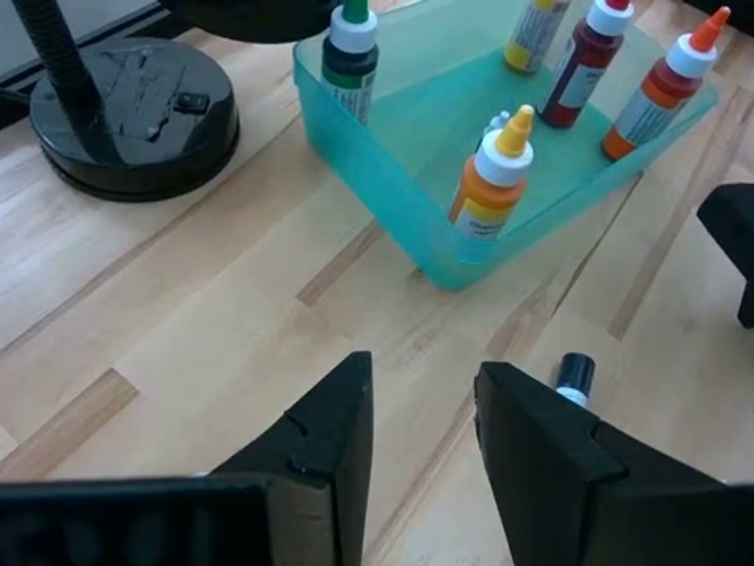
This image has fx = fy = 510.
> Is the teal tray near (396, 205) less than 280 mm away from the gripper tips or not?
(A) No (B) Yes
(B) Yes
